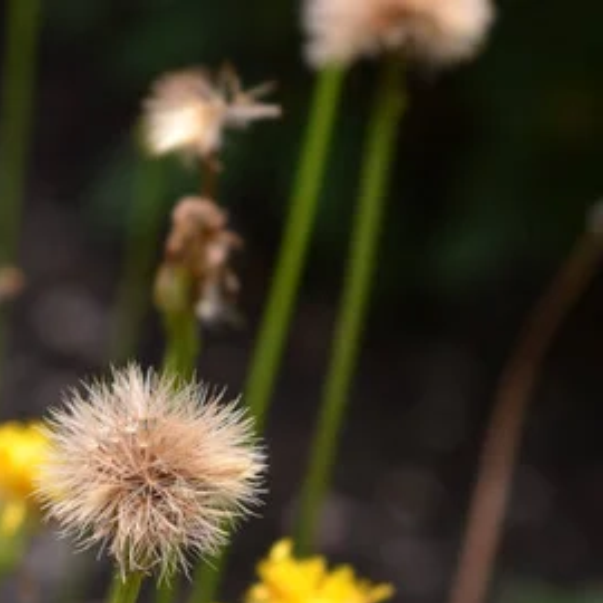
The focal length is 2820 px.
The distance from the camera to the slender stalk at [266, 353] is 39 centimetres.
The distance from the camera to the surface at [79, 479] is 31 centimetres.
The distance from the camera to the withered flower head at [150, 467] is 30 centimetres.
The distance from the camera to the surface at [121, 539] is 30 centimetres.
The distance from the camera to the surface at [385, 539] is 92 centimetres.
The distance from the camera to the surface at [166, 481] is 30 centimetres.
